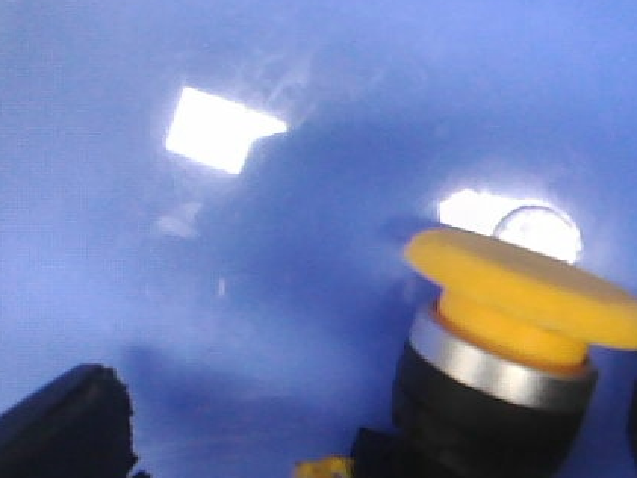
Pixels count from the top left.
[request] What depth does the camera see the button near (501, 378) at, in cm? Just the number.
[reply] 10
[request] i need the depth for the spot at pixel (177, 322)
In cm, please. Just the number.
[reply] 14
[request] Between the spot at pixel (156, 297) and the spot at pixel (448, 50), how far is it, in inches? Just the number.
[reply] 3
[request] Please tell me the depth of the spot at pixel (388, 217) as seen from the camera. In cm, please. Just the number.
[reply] 13
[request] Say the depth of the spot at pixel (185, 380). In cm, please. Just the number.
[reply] 14
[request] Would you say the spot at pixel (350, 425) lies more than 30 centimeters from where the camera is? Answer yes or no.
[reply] No
